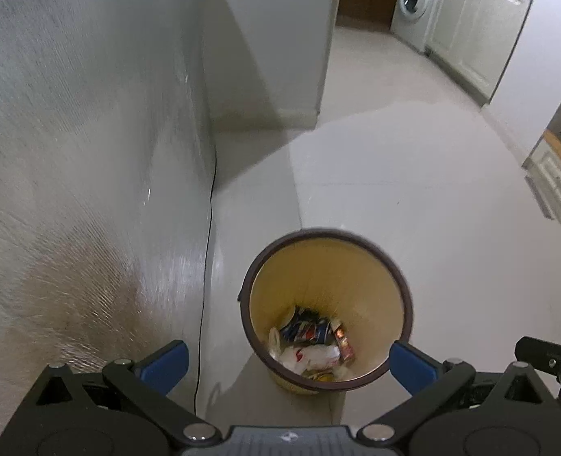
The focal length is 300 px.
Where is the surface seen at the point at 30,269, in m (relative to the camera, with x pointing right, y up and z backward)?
(-0.152, -0.018, -0.137)

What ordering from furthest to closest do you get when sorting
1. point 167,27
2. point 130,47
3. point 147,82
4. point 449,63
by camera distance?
point 449,63, point 167,27, point 147,82, point 130,47

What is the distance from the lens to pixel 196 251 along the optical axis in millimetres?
622

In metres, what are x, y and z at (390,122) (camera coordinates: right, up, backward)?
(0.455, 0.459, -1.178)

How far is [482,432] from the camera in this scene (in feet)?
0.146

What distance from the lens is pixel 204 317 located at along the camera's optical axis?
642 mm

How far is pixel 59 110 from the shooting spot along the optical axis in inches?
6.33

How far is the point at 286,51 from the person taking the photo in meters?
0.853

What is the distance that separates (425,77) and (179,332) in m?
1.969

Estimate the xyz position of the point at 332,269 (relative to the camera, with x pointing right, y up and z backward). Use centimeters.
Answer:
(9.3, -7.2, -53.3)

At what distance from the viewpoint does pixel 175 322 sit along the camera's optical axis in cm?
44.8

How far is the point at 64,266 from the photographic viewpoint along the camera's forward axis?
179 mm

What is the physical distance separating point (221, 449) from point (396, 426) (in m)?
0.040

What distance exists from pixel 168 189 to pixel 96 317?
273 mm

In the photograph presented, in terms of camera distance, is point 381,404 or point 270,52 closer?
point 381,404

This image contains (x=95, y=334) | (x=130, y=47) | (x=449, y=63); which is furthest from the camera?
(x=449, y=63)

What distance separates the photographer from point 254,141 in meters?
1.024

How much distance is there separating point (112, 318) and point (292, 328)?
414mm

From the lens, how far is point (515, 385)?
0.065m

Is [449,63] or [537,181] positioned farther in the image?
[449,63]

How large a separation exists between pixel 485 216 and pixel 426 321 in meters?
0.511

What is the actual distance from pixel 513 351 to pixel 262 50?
1147mm
